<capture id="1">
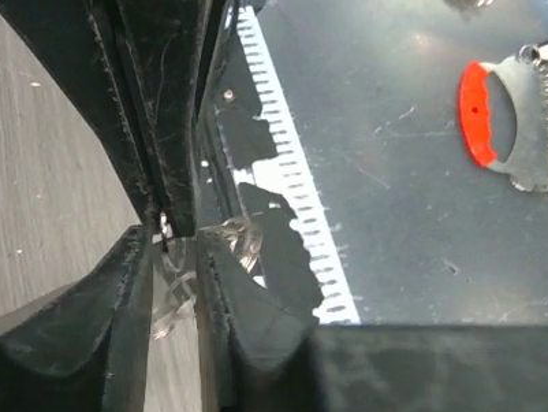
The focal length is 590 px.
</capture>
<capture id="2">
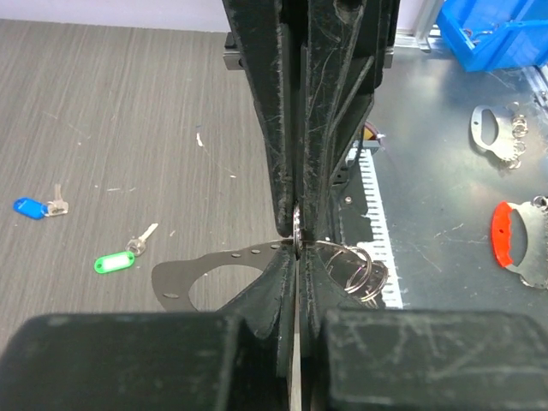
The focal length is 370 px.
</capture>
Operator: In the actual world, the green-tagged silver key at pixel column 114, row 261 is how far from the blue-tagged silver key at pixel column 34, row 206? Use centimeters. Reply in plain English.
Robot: The segment joining the green-tagged silver key at pixel column 114, row 261 and the blue-tagged silver key at pixel column 34, row 206 has a length of 14.2 cm.
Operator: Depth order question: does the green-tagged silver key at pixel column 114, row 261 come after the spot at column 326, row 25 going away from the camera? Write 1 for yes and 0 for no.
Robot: 1
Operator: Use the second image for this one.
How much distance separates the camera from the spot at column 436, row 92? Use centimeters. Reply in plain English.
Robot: The spot at column 436, row 92 appears at a camera distance of 69.8 cm.
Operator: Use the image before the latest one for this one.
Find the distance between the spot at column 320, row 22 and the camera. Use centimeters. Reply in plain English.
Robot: The spot at column 320, row 22 appears at a camera distance of 60.7 cm.
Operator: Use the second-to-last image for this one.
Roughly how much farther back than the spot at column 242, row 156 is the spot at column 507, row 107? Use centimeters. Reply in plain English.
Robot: The depth of the spot at column 507, row 107 exceeds that of the spot at column 242, row 156 by 8.2 cm.
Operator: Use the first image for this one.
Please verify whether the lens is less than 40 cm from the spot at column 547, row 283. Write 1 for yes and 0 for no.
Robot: 0
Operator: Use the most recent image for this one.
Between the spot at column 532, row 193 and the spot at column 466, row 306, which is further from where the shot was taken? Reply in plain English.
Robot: Between the spot at column 532, row 193 and the spot at column 466, row 306, the one that lies farther from the camera is the spot at column 532, row 193.
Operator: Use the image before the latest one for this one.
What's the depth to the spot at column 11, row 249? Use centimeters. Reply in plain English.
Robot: In camera coordinates, the spot at column 11, row 249 has a depth of 45.1 cm.
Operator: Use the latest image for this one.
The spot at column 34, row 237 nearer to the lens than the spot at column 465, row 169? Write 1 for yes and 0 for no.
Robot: 1
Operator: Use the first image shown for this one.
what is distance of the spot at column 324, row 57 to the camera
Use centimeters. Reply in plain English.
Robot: The photo places the spot at column 324, row 57 at a depth of 59.0 cm.
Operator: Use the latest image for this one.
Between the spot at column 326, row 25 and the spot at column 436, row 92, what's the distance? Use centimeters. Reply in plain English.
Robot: The distance of the spot at column 326, row 25 from the spot at column 436, row 92 is about 67.7 cm.
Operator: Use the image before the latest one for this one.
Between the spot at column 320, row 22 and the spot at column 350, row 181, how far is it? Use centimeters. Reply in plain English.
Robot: Straight-line distance, the spot at column 350, row 181 to the spot at column 320, row 22: 17.8 cm.
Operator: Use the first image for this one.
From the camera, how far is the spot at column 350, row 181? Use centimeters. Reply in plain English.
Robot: Looking through the camera, the spot at column 350, row 181 is about 54.3 cm away.
